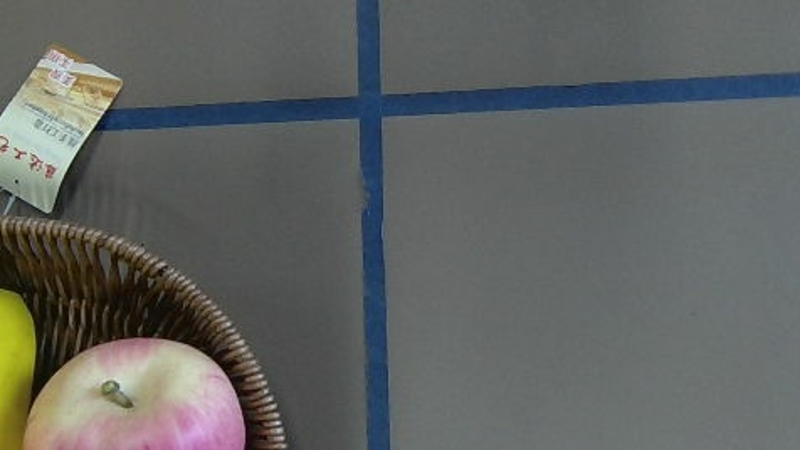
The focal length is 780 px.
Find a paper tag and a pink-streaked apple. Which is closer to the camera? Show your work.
Paper tag: at (51, 126), depth ≈ 36.3 cm
Pink-streaked apple: at (135, 447), depth ≈ 27.2 cm
Compare the depths: 27.2 < 36.3
Closer to the camera: pink-streaked apple
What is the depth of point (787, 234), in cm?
32.8
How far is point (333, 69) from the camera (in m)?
0.355
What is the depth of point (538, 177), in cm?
34.2
